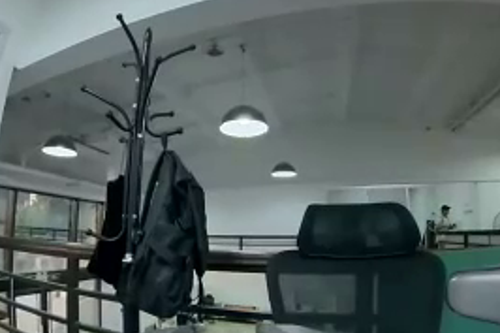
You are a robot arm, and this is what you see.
- Ignore everything else; how wide is the backpack located at (158, 281)? Roughly is fine.
- Roughly 6 inches.
- how long the backpack located at (158, 281) is? Roughly is fine.
- About 14 inches, I think.
- How far from the camera would you say the backpack located at (158, 281) is? Roughly is fine.
- Looks like 25 inches.
